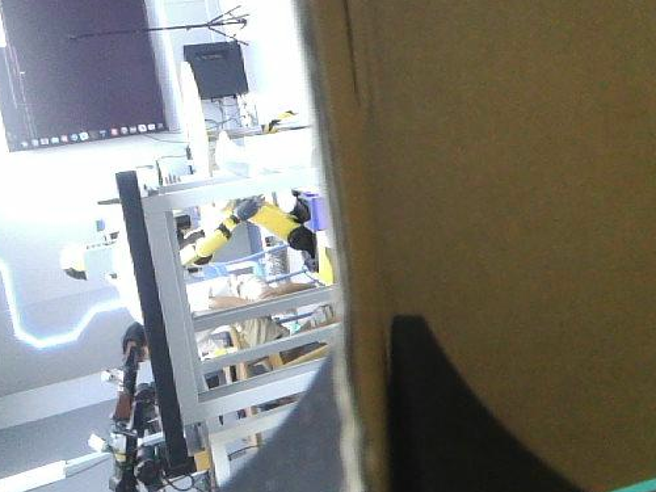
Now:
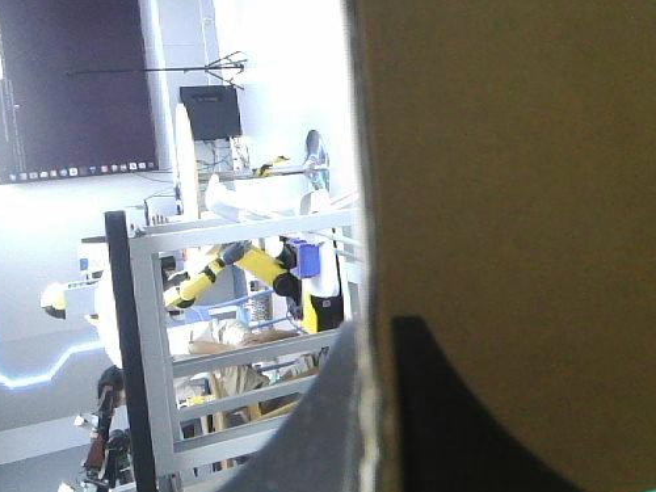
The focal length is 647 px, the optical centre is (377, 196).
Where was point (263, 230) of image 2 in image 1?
[274, 184]
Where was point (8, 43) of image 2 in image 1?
[9, 8]
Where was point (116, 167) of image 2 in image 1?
[125, 129]
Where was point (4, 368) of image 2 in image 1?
[30, 328]
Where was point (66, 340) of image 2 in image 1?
[88, 300]
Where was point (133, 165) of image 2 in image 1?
[142, 127]
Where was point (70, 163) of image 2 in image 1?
[80, 127]
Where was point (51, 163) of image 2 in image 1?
[61, 128]
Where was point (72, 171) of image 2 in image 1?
[83, 135]
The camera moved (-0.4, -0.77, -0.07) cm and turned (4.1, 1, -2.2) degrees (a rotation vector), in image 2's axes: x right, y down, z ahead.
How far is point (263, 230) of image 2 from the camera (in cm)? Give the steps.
Same point in image 1: (274, 184)
Lens distortion: small
Without the rotation = (274, 184) rotated by (-4.1, -1, 2.2) degrees = (262, 226)
Shift in y = 226 - 230 = -4 px, too small to triangulate
Depth: about 183.5 cm
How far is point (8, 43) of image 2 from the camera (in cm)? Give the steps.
Same point in image 1: (9, 8)
Lens distortion: small
Without the rotation = (9, 8) rotated by (-4.1, -1, 2.2) degrees = (8, 42)
Shift in y = 42 - 43 = -1 px, too small to triangulate
Depth: about 473.4 cm
